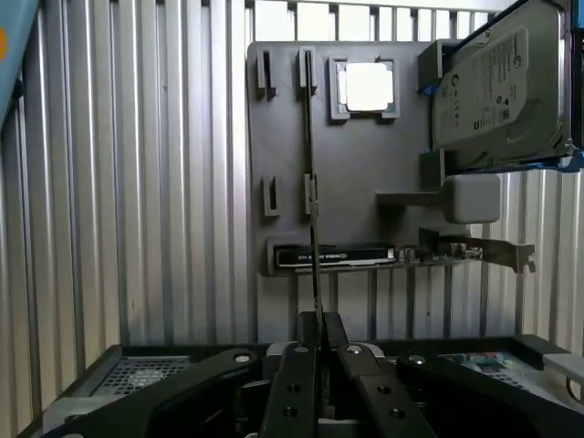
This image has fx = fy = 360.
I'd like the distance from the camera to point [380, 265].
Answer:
27.0 cm or so.
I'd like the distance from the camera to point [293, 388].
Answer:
8.8 cm or so.
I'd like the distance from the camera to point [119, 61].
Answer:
31.9 cm or so.
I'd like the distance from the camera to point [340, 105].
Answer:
32.4 cm or so.
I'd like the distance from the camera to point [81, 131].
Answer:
31.8 cm or so.
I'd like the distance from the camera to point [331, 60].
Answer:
32.3 cm or so.
